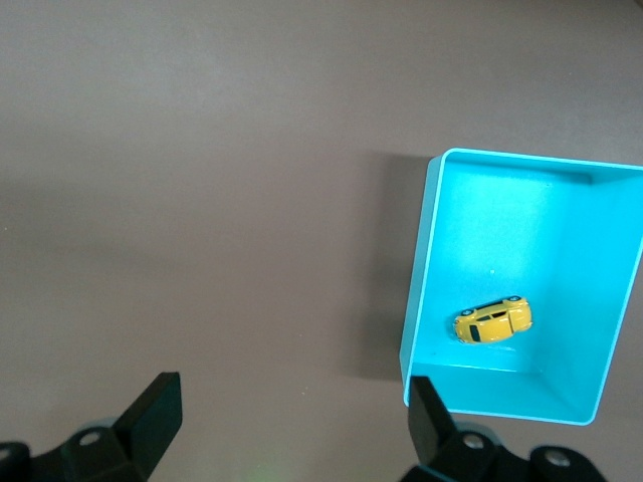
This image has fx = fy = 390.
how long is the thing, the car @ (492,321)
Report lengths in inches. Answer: 4.2
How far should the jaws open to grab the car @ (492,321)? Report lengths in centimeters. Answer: 5.1
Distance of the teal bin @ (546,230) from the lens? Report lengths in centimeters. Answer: 53.2
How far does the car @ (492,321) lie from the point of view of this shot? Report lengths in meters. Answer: 0.530
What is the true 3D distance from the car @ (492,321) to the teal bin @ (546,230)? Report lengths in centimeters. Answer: 14.6
